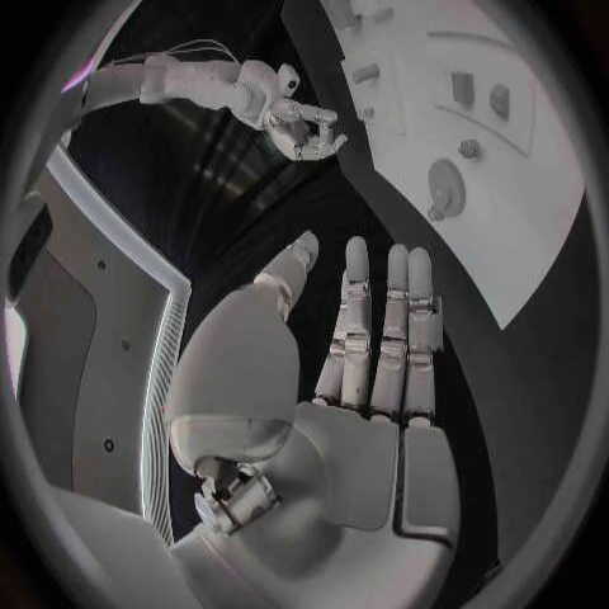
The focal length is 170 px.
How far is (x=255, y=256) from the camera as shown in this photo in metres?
1.070

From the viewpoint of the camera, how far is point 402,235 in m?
0.365

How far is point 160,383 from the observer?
3.403 ft

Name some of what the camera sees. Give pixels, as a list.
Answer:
- board [533,216]

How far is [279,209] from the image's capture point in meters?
1.125

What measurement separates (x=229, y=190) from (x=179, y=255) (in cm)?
96.6

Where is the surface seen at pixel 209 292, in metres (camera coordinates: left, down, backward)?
(0.798, -0.084, -1.294)

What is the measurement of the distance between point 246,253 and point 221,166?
530mm

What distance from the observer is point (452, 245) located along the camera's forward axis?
195 millimetres

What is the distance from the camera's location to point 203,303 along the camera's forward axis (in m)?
1.300

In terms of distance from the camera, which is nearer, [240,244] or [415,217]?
[415,217]

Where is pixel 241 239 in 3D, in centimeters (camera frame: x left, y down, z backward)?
(51.9, -41.9, -128.3)

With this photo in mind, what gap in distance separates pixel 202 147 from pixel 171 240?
3.091 ft

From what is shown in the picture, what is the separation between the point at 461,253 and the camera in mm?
181

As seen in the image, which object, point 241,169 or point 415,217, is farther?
point 241,169

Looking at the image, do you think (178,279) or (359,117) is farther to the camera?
(178,279)

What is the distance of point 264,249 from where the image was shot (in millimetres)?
1041

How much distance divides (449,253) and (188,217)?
1.715 metres
